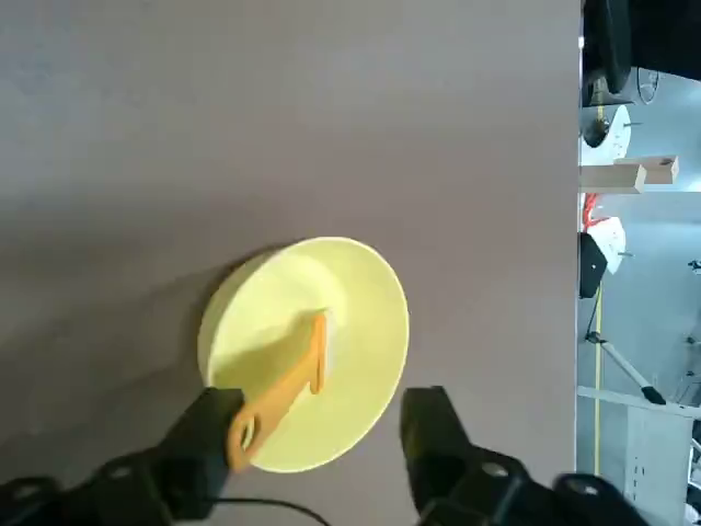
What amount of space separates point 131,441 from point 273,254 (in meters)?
0.112

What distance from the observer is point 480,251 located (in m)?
0.359

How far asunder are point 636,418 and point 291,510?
89.54 inches

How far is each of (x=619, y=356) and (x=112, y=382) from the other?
2.578 meters

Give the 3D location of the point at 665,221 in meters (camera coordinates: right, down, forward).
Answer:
(2.070, -0.304, 2.789)

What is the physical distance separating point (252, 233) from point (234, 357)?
0.066m

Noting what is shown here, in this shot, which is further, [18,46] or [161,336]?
[161,336]

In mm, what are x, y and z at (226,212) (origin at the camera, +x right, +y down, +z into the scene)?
(-65, -28, 215)

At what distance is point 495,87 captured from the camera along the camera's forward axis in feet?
1.120

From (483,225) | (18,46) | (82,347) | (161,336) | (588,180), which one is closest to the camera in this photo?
(18,46)

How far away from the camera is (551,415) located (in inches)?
19.45

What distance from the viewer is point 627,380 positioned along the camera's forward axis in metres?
2.681

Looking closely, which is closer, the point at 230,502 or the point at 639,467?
the point at 230,502

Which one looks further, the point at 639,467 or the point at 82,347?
the point at 639,467

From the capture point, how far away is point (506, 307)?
15.66 inches

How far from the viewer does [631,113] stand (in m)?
2.048

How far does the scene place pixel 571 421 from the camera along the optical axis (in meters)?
0.534

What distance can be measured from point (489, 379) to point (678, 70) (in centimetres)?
84.0

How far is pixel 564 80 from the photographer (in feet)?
1.337

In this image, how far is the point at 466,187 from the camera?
335mm

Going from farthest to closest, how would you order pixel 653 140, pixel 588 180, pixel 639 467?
pixel 653 140, pixel 639 467, pixel 588 180

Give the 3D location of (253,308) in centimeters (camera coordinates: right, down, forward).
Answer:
(-5.4, 2.2, 22.9)

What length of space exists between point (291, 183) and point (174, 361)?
0.111m
